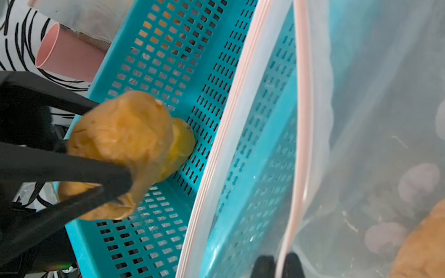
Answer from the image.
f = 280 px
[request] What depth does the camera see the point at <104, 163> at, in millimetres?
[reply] 174 mm
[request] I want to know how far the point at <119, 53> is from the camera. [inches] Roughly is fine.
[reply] 14 in
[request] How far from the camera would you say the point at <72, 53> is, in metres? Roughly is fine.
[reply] 0.52 m
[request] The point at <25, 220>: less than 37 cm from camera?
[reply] Yep
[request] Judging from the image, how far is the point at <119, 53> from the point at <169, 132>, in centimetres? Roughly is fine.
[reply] 19 cm
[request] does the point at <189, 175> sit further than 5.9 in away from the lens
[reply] Yep
